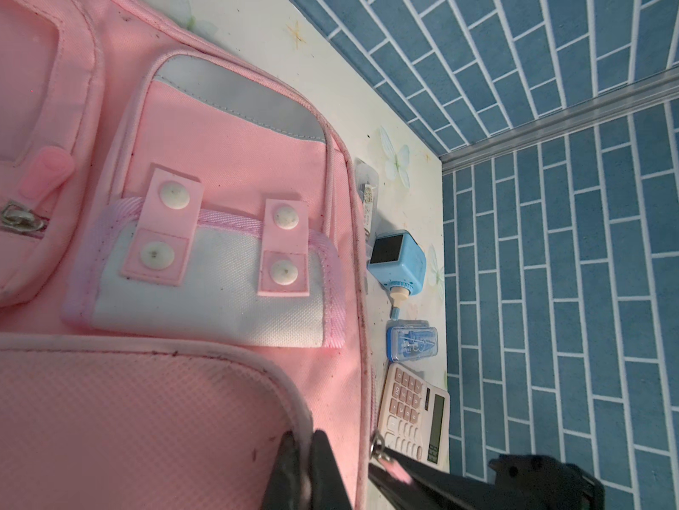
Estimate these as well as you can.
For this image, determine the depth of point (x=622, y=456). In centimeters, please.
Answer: Estimated at 50.7 centimeters.
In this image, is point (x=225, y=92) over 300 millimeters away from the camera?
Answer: No.
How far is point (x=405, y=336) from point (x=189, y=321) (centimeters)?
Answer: Around 40.2 centimeters.
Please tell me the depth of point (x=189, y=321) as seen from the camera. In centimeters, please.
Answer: Looks like 11.9 centimeters.
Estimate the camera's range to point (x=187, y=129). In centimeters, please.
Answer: Roughly 16.3 centimeters.
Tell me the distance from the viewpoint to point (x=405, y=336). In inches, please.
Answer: It's 18.5 inches away.
